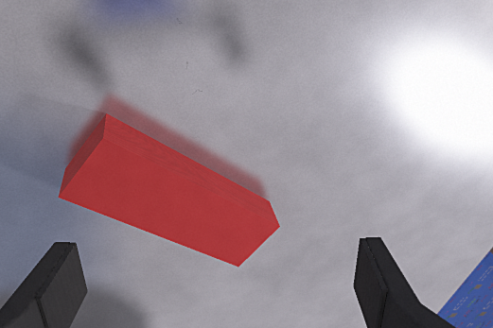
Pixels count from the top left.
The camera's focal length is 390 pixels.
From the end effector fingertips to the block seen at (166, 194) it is seven centimetres.
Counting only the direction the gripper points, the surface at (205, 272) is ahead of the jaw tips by ten centimetres.
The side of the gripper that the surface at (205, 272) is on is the left.
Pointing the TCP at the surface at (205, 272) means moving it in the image down.
